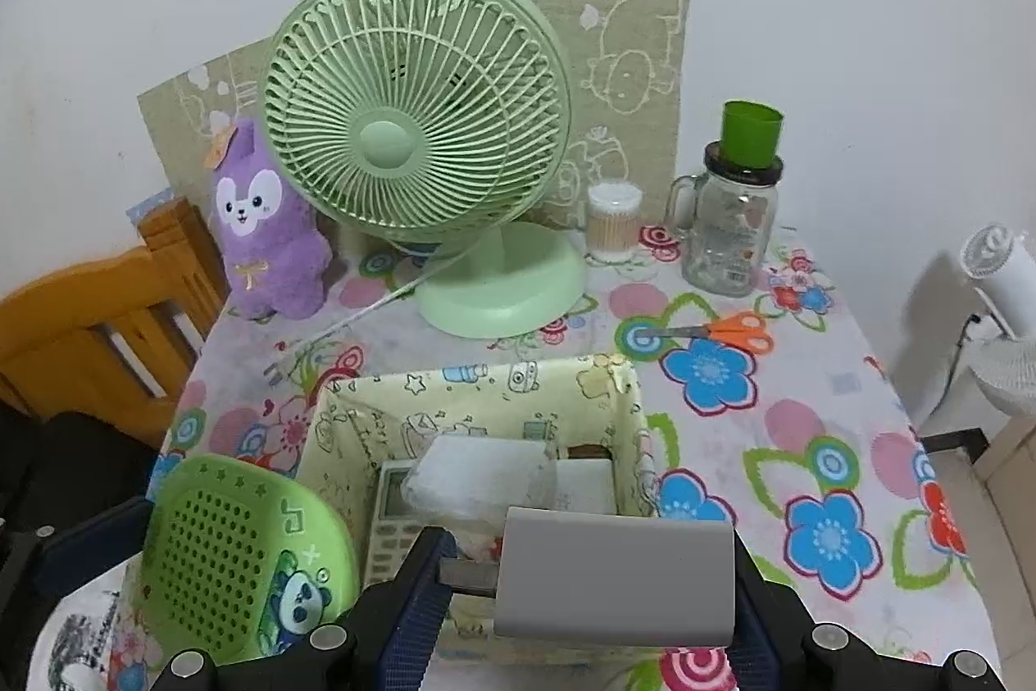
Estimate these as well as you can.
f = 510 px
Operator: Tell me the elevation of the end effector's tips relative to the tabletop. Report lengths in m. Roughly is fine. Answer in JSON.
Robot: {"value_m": 0.19}
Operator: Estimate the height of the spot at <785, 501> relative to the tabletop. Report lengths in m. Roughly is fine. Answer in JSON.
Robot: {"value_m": 0.00}
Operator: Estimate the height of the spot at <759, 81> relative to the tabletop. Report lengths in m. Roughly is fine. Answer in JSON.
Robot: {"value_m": 0.18}
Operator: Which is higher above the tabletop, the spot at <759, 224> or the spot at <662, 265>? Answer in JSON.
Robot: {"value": "spot at <759, 224>"}
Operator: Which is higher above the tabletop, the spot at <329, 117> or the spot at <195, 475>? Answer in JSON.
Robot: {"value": "spot at <329, 117>"}
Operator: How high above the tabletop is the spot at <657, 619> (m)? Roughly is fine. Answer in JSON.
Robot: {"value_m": 0.22}
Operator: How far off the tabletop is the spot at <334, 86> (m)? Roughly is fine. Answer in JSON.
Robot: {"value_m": 0.25}
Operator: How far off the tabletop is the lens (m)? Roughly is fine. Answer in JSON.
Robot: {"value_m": 0.31}
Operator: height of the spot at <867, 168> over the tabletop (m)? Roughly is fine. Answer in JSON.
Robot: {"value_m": 0.09}
